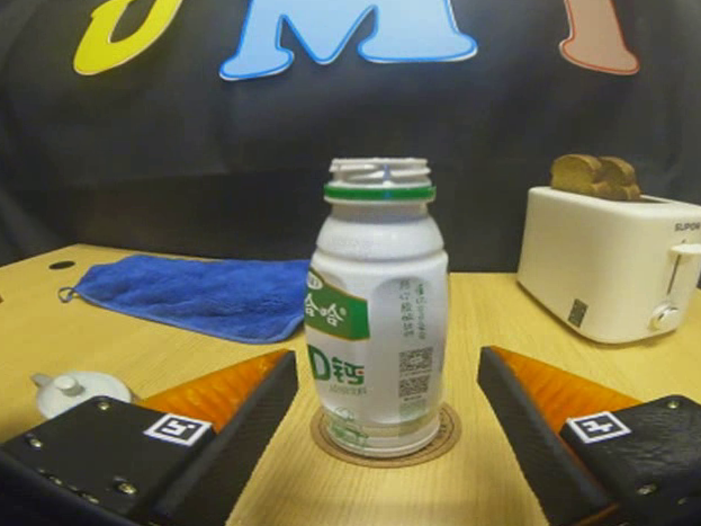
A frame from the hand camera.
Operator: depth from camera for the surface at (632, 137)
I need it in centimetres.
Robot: 33.2
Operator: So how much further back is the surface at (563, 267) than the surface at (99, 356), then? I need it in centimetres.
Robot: 5.1
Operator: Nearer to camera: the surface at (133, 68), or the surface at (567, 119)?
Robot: surface at (567, 119)
